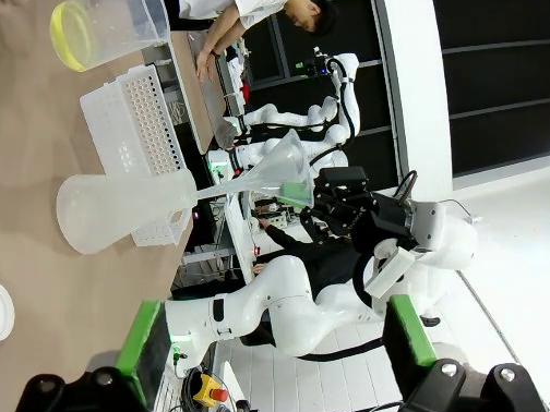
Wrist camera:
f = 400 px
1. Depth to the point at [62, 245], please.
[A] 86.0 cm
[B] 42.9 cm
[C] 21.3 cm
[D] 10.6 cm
B
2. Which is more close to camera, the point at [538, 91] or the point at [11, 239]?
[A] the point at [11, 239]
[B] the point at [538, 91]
A
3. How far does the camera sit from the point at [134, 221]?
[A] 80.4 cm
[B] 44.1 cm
B
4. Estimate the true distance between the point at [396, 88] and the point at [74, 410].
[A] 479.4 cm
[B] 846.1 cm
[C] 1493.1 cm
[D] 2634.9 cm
A
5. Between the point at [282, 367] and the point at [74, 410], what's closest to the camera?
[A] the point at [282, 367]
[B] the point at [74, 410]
B
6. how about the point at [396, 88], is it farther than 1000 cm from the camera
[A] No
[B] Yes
A
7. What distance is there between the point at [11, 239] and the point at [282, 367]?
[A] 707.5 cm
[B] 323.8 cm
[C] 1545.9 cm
B
